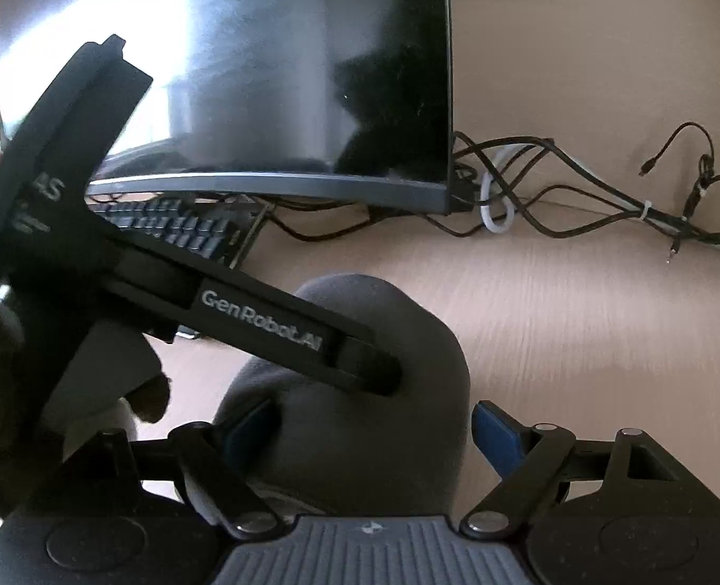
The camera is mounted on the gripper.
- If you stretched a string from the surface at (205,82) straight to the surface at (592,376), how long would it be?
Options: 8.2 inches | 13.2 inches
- 13.2 inches
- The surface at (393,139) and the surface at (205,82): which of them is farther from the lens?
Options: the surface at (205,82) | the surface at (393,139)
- the surface at (205,82)
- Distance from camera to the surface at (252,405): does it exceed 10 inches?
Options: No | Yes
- No
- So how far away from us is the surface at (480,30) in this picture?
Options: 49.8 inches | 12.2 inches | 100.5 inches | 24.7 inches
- 12.2 inches
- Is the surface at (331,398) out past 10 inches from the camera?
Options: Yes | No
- No
